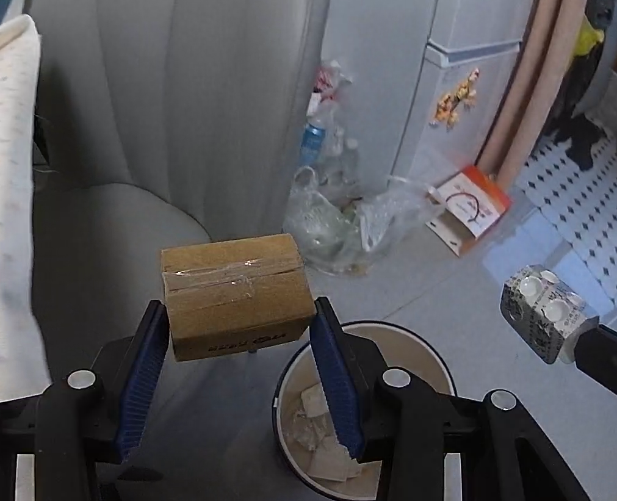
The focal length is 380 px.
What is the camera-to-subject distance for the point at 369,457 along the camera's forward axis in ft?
0.24

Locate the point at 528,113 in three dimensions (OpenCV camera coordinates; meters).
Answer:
(0.706, -0.390, 0.967)

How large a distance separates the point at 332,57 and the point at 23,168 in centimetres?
95.8

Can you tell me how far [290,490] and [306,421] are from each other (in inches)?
9.48

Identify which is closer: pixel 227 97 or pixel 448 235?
pixel 227 97

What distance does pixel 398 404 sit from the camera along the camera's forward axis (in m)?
0.08

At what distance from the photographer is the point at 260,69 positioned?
0.29m

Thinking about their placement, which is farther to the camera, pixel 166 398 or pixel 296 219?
pixel 296 219

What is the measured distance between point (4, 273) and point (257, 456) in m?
0.74

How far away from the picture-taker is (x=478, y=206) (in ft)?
3.61

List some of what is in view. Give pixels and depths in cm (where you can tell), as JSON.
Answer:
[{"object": "round waste bin", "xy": [415, 362]}, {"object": "grey chair", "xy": [188, 68], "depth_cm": 38.8}, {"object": "small taped cardboard box", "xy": [234, 296], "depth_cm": 11.2}, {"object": "pack", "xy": [542, 309], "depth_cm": 13.2}]

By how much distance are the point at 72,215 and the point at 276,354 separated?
22.36 inches

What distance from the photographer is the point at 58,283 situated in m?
0.44

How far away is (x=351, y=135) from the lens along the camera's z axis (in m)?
1.08

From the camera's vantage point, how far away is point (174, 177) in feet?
1.71

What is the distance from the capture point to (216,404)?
793 mm

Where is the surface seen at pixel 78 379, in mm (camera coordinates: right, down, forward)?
(-50, 31, 69)

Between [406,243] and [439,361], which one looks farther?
[406,243]
